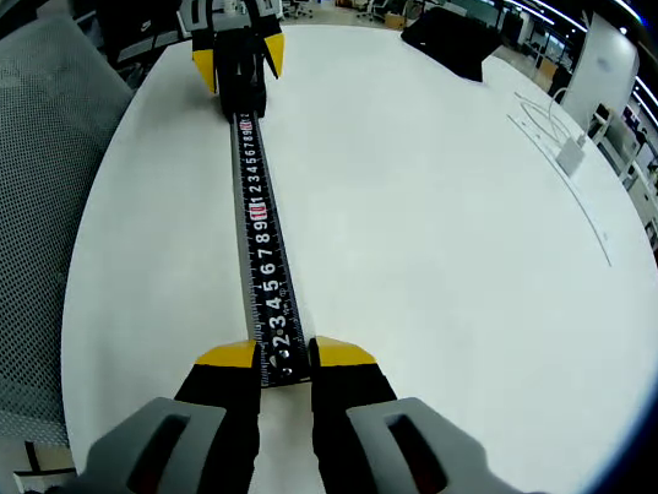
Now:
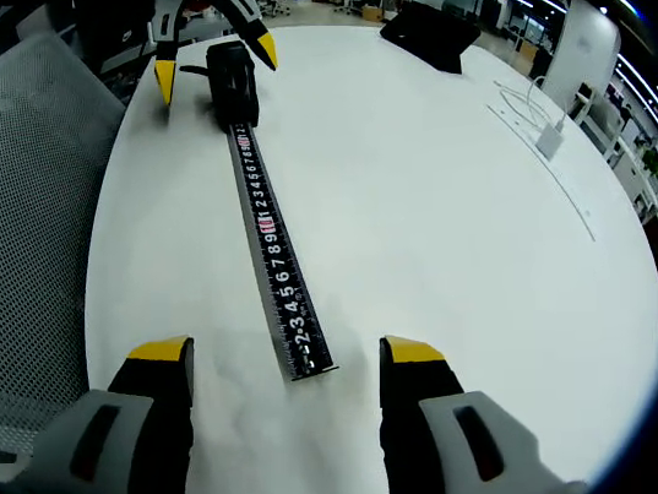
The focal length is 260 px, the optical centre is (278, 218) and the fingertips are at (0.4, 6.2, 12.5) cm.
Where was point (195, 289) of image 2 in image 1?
[178, 279]
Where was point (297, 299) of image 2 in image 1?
[280, 295]
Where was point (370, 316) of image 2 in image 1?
[365, 323]
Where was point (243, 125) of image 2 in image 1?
[248, 114]
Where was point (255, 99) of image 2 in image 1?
[262, 88]
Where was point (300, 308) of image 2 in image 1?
[283, 305]
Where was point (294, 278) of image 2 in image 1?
[280, 272]
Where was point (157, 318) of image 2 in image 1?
[138, 309]
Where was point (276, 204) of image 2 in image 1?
[271, 189]
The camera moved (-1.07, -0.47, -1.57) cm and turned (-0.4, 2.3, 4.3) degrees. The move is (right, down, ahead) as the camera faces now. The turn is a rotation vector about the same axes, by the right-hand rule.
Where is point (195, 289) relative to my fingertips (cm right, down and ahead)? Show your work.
Match in image 1: (178, 279)
Lens distortion: too large to triangulate
Estimated depth ~ 16.5 cm
Right of the camera ~ -5.6 cm
Down from the camera ~ 4.8 cm
Offset = (right, down, depth) - fingertips = (-5.6, 4.8, 16.5) - (0.4, 6.2, 12.5) = (-6.0, -1.4, 4.0) cm
Is that point where the fingertips would close? no
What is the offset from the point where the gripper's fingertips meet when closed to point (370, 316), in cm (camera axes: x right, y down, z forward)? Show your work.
Match in image 1: (365, 323)
Lens distortion: too large to triangulate
Estimated depth ~ 15.1 cm
Right of the camera ~ 5.9 cm
Down from the camera ~ 6.3 cm
Offset = (right, down, depth) - fingertips = (5.9, 6.3, 15.1) - (0.4, 6.2, 12.5) = (5.5, 0.1, 2.6) cm
Is that point where the fingertips would close? no
